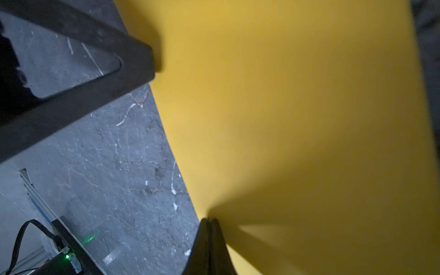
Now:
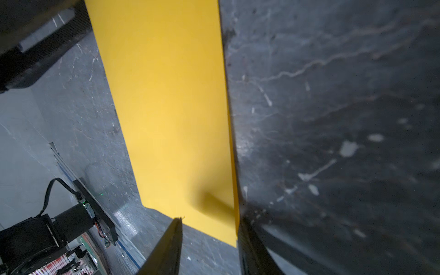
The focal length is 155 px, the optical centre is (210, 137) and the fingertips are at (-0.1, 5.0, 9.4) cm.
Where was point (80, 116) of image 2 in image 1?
[84, 158]
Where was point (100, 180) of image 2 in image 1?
[99, 232]
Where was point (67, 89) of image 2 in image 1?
[71, 125]
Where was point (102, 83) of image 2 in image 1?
[141, 134]
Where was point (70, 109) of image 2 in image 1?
[68, 146]
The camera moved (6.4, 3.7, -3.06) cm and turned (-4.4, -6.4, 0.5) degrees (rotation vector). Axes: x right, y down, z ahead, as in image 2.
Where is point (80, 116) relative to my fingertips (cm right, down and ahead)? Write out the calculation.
In image 1: (84, 158)
Lens distortion: small
With the camera's turn undone = (84, 158) rotated by (4.4, 6.4, -0.5) degrees = (111, 146)
Shift in x = 111 - 80 = 31 px
Pixels from centre = 111 - 210 = -99 px
Depth = (focal length * move right - pixels from centre * move ahead) / shift = (155 * 6.4 - (-99) * (-3.06)) / 31 = (992 - 302.94) / 31 = 689.06 / 31 = 22.2 cm
Right of the camera ≈ -18.8 cm
Down from the camera ≈ -2.9 cm
Offset = (right, down, depth) - fingertips = (-18.8, -2.9, 22.2) - (-0.1, 5.0, 9.4) = (-18.7, -7.9, 12.8) cm
Would the fingertips close on that exact spot? no
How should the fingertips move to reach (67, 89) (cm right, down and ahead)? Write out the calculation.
In image 1: (71, 125)
Lens distortion: small
With the camera's turn undone = (71, 125) rotated by (4.4, 6.4, -0.5) degrees = (98, 116)
Shift in x = 98 - 67 = 31 px
Pixels from centre = 98 - 210 = -112 px
Depth = (focal length * move right - pixels from centre * move ahead) / shift = (155 * 6.4 - (-112) * (-3.06)) / 31 = (992 - 342.72) / 31 = 649.28 / 31 = 20.9 cm
Right of the camera ≈ -19.3 cm
Down from the camera ≈ -6.1 cm
Offset = (right, down, depth) - fingertips = (-19.3, -6.1, 20.9) - (-0.1, 5.0, 9.4) = (-19.2, -11.1, 11.5) cm
Would the fingertips close on that exact spot? no
